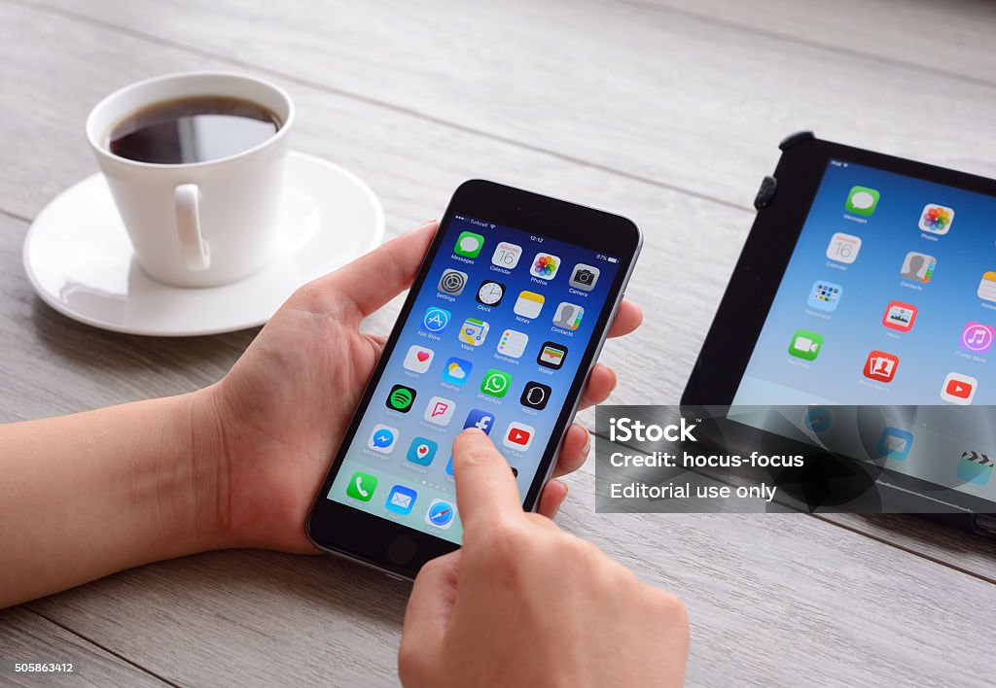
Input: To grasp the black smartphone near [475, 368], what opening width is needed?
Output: ~2.7 inches
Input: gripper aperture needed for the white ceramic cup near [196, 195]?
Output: ~3.3 inches
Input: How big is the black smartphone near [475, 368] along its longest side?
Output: ~5.7 inches
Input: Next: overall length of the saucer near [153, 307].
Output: ~5.7 inches
